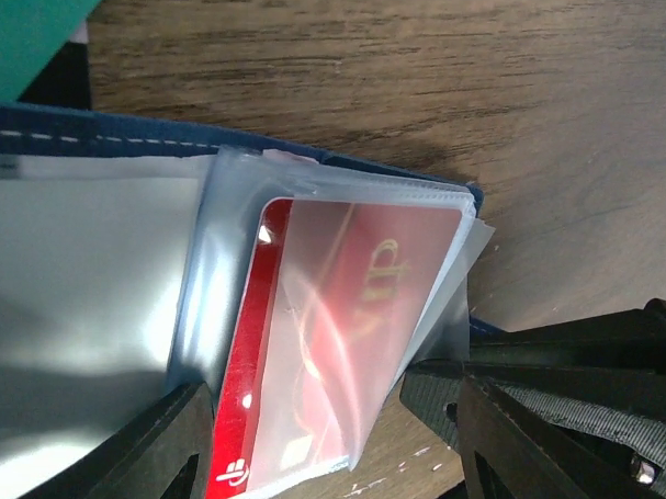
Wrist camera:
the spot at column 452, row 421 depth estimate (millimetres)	131
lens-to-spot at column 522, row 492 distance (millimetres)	65
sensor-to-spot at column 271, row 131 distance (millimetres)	81
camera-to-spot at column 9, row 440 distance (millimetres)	77
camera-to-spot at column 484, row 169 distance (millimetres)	121
